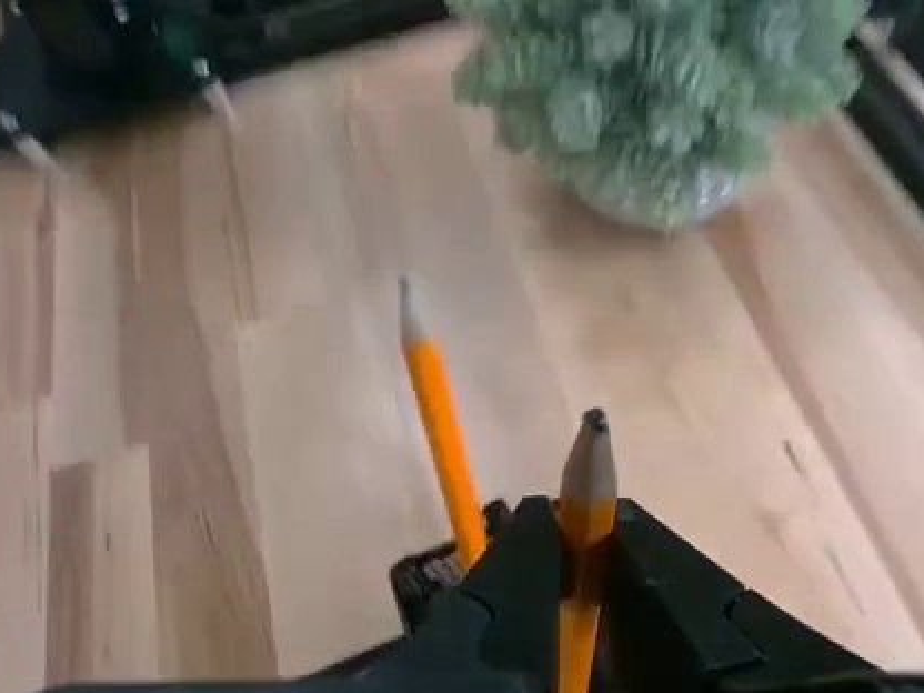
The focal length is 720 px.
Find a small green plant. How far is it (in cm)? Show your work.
Location: (640, 89)
Endpoints: (494, 113), (825, 113)
Size in the image = 825 − 494 = 331 px
Actual size ≈ 12.5 cm
Distance from the camera = focal length × actual size / size in the image = 720 × 12.5 / 331 = 27.2 cm
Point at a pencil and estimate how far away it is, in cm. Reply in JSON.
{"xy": [463, 509], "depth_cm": 16.9}
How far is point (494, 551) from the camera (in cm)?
8.5
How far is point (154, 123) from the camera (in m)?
0.404
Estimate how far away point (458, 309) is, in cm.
32.7
